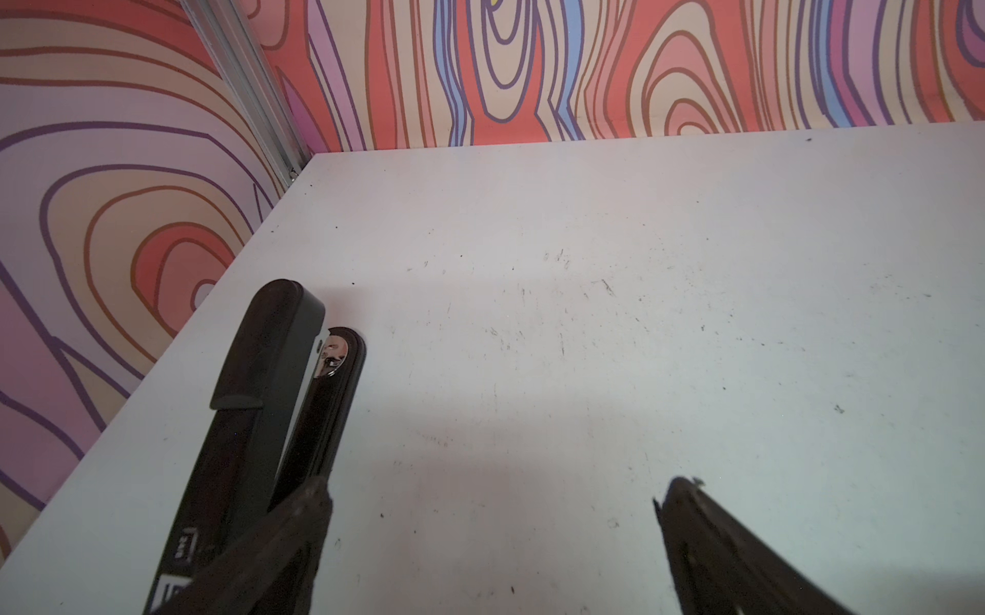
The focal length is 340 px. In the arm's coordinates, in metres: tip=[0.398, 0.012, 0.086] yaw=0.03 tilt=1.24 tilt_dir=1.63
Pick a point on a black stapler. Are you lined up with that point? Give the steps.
Black stapler: at (266, 372)
Going straight down, the gripper lands at: (507, 555)
Error right in the picture ~ -0.103 m
Error up in the picture ~ 0.056 m
Picture right, in the arm's axes = (cos(yaw), sin(yaw)) = (cos(0.03), sin(0.03)) = (1.000, 0.030)
Picture up, in the arm's axes = (-sin(yaw), cos(yaw)) = (-0.030, 1.000)
Move = error right * picture right + error up * picture up = -0.103 * (1.000, 0.030) + 0.056 * (-0.030, 1.000) = (-0.105, 0.053) m
Goal = tip + move = (0.398, 0.012) + (-0.105, 0.053) = (0.293, 0.065) m
Distance to move = sqrt((-0.105)**2 + 0.053**2) = 0.118 m
Lined up (within 0.02 m)? 0.118 >= 0.02, so no
